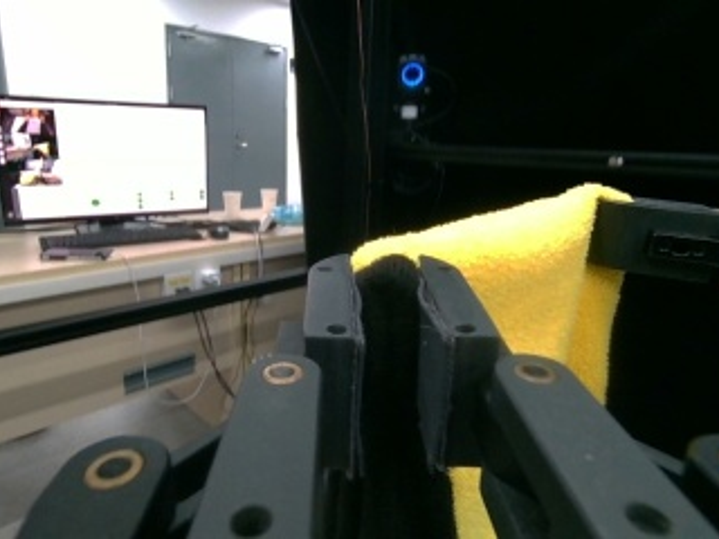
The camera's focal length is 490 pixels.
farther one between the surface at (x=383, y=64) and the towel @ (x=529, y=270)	The surface at (x=383, y=64).
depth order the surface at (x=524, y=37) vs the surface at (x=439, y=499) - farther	The surface at (x=524, y=37).
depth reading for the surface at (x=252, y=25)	470.3 cm.
